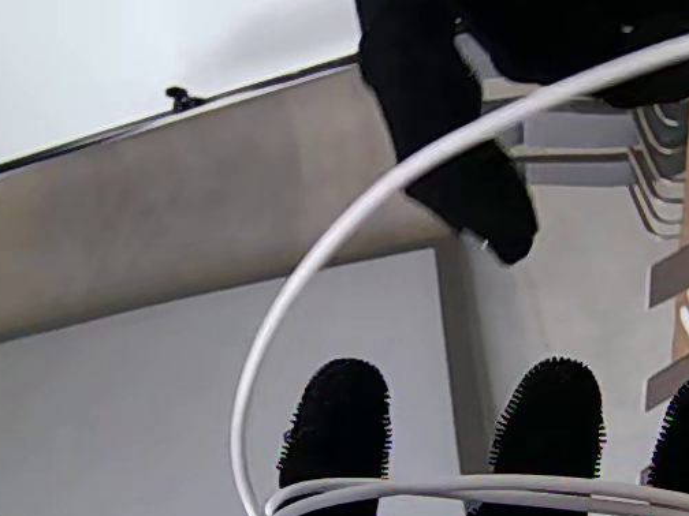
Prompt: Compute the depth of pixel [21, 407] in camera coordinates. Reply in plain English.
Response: The depth of pixel [21, 407] is 79.2 centimetres.

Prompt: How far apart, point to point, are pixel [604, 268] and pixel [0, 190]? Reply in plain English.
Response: Going straight from pixel [604, 268] to pixel [0, 190] covers 83.6 centimetres.

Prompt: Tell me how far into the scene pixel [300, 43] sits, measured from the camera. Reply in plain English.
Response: Along the camera's viewing axis, pixel [300, 43] is 166.2 centimetres out.

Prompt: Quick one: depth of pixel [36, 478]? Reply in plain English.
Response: In this image, the depth of pixel [36, 478] is roughly 71.4 centimetres.

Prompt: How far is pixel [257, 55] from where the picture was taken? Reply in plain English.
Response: Pixel [257, 55] has a depth from the camera of 168.4 centimetres.

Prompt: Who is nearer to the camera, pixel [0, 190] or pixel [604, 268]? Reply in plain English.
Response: The nearer to the camera, of pixel [0, 190] and pixel [604, 268], is pixel [604, 268].

